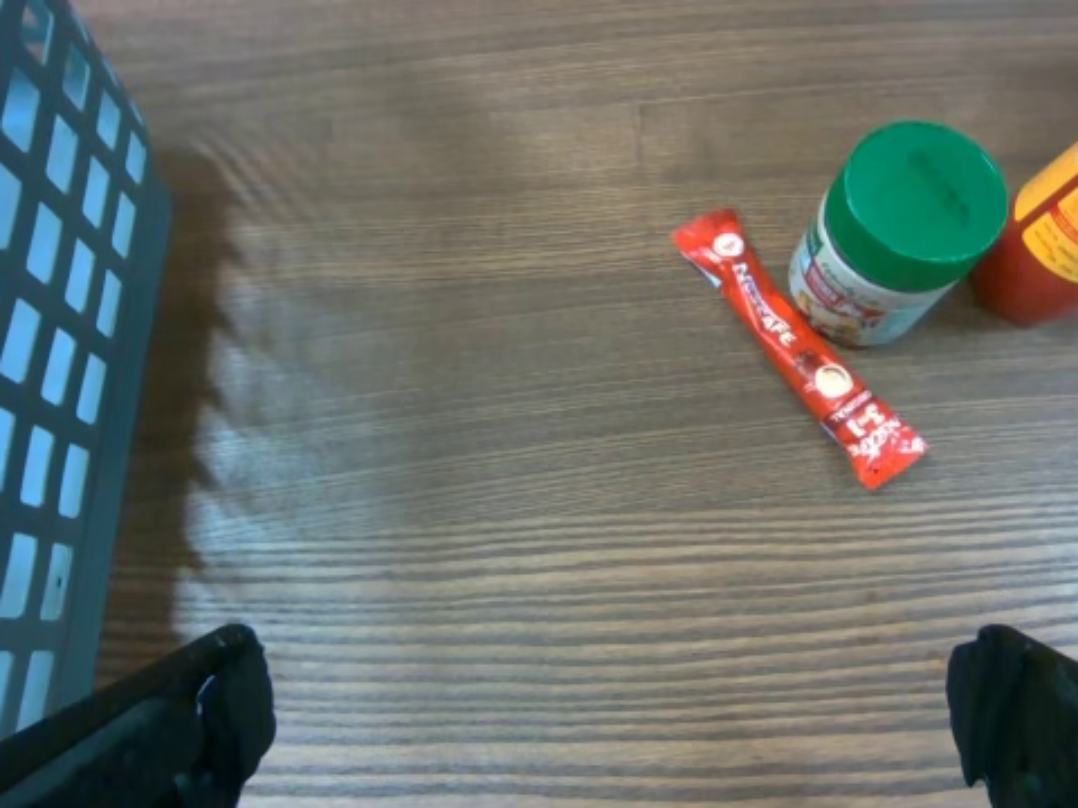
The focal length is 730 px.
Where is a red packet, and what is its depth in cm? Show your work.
Pixel: (881, 445)
Endpoints: (694, 222), (902, 473)
Span in pixels = √((902 - 694)² + (473 - 222)²) = 326 px
Actual span ≈ 15.5 cm
Distance from the camera = focal length · actual span / span in pixels = 730 · 15.5 / 326 = 34.7 cm
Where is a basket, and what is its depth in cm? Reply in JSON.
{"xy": [32, 189], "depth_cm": 24.1}
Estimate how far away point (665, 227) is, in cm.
37.0
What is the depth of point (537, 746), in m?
0.293
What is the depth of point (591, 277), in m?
0.360
